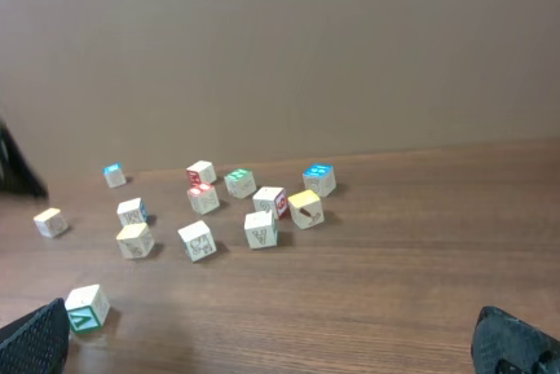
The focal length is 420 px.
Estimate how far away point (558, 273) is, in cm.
32.9
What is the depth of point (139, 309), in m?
0.406
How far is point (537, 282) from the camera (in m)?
0.326
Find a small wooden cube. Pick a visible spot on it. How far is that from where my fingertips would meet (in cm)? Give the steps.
Where the fingertips would meet: pixel (270, 326), depth ≈ 9.5 cm
Small wooden cube: pixel (195, 236), depth ≈ 45.9 cm
Forward = object depth - fingertip depth = 45.9 - 9.5 = 36.4 cm
Right of the fingertips ≈ -8.2 cm
Down from the fingertips ≈ 3.5 cm
Distance = √(forward² + right² + down²) = √(36.4² + (-8.2)² + 3.5²) = 37.5 cm
